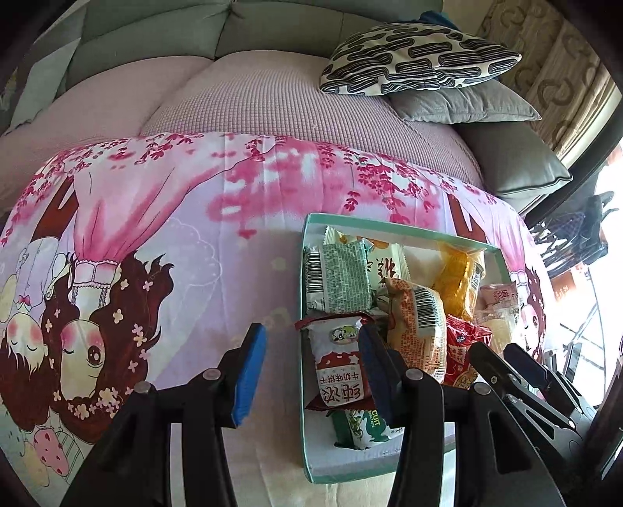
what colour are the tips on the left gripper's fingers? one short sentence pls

The visible fingertip pads are blue.

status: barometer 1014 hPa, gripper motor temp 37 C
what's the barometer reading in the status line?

1014 hPa

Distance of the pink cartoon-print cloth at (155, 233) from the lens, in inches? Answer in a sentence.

That's 8.1 inches.

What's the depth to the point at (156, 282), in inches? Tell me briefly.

7.3 inches.

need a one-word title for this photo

Snacks

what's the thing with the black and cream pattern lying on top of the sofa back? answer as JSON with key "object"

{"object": "cushion"}

